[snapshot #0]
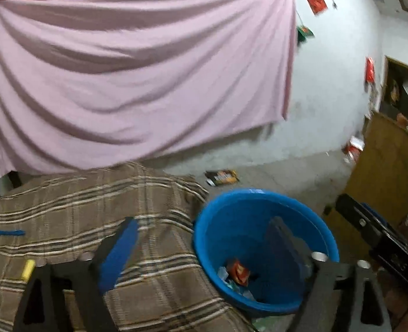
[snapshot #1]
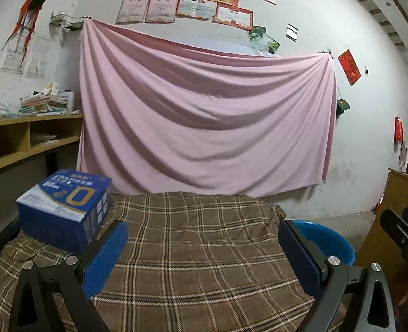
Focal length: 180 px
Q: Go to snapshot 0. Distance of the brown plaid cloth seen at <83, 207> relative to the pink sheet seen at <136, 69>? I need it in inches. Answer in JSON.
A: {"estimate_in": 27.9}
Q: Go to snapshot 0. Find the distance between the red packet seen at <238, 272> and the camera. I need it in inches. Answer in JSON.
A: {"estimate_in": 16.5}
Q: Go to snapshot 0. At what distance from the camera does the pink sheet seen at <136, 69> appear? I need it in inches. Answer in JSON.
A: {"estimate_in": 27.3}
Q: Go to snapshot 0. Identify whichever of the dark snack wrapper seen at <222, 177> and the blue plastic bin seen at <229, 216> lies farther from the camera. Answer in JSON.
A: {"estimate": "dark snack wrapper"}
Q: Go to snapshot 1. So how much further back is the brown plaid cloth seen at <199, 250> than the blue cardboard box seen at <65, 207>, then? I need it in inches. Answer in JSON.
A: {"estimate_in": 2.8}
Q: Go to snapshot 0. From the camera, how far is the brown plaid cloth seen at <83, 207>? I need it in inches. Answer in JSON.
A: {"estimate_in": 8.1}
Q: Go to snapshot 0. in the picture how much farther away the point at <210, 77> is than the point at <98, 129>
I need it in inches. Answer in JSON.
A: {"estimate_in": 5.7}
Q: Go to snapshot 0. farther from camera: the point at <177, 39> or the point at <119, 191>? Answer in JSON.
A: {"estimate": "point at <177, 39>"}
